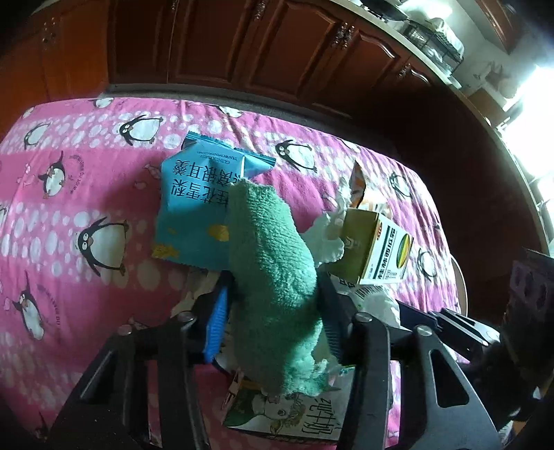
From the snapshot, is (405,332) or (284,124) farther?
(284,124)

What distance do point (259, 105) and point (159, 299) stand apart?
1244 mm

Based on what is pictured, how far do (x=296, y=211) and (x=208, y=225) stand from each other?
98mm

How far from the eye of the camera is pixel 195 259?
0.467ft

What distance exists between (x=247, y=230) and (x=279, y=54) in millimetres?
1123

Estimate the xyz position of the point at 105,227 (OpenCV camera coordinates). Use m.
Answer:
(-0.145, 0.001, 0.142)

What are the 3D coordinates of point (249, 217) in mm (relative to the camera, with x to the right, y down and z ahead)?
(-13, -5, 114)

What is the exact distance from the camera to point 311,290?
10.1cm

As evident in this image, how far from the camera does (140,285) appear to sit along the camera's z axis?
13.7 centimetres

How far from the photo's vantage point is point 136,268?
0.14m

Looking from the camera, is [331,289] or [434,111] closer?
[331,289]

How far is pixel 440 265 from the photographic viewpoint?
26.9 centimetres

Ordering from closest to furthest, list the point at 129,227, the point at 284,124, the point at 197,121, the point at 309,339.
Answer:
the point at 309,339 < the point at 129,227 < the point at 197,121 < the point at 284,124

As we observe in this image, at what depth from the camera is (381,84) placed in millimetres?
949

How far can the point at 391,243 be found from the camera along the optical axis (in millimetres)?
152

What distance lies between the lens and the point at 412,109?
1.08 m

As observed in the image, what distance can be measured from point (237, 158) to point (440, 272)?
1.114 feet
